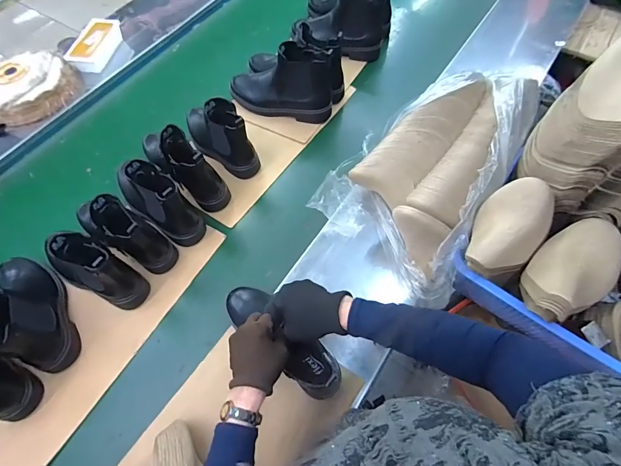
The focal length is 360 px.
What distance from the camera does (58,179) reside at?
0.857 m

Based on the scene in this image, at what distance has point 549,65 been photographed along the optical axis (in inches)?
37.42

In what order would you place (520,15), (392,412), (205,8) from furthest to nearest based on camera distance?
1. (520,15)
2. (205,8)
3. (392,412)

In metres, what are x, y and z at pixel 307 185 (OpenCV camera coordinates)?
(-0.007, -0.108, 0.821)

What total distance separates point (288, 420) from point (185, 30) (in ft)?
3.670

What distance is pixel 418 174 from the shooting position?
0.690m

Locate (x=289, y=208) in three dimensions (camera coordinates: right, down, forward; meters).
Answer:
(-0.045, -0.055, 0.796)

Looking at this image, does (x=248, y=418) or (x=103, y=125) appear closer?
(x=248, y=418)

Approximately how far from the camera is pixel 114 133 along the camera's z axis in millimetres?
922

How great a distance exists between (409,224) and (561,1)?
1.164m

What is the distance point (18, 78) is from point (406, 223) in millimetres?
993

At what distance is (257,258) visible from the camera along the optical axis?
0.752m

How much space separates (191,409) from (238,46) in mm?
991

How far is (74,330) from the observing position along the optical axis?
66.5 cm

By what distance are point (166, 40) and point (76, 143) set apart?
42.5 centimetres

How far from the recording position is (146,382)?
628mm

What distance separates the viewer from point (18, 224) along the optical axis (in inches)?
31.05

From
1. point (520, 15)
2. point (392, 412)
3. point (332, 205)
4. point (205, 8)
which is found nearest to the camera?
point (392, 412)

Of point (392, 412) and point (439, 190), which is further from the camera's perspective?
point (439, 190)

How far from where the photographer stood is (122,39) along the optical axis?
1043 millimetres

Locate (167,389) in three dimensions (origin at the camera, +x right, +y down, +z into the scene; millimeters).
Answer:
(-245, 268, 616)

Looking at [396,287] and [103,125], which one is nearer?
[396,287]

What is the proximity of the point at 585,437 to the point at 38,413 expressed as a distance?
765 millimetres
